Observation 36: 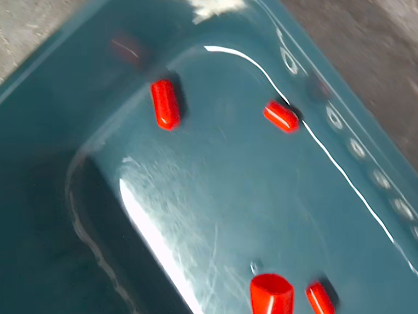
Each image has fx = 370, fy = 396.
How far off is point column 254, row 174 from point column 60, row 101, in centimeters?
9.8 cm
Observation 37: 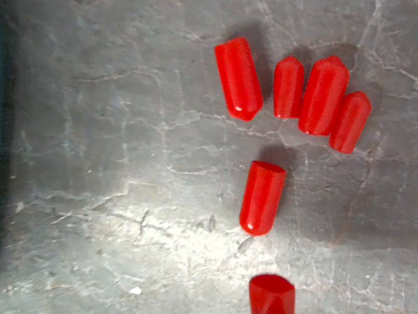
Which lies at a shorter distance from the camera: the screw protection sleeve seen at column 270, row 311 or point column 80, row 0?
The screw protection sleeve seen at column 270, row 311
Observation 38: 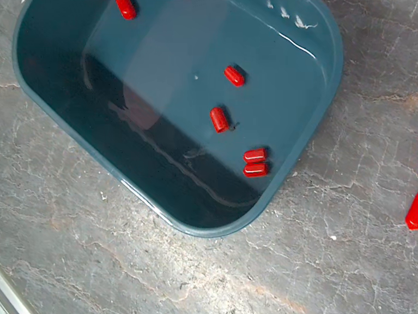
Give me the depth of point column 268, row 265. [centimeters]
28.1 cm
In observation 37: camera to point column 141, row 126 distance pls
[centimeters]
13.4 cm
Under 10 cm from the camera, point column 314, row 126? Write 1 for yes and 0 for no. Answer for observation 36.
0
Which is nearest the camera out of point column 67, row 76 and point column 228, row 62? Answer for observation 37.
Point column 228, row 62
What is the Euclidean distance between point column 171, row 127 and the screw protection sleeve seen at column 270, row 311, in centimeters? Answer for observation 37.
6.8 cm
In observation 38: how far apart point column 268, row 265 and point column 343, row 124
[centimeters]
11.6 cm
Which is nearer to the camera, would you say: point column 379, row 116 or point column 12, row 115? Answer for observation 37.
Point column 379, row 116
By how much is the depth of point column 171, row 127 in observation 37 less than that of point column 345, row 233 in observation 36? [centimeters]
4.9 cm
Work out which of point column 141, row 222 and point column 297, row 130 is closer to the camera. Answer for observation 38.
Point column 297, row 130
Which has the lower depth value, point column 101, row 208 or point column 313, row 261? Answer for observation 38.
Point column 313, row 261
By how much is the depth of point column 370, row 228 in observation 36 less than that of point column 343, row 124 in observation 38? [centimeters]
8.9 cm
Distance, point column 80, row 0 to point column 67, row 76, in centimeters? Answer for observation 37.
2.4 cm
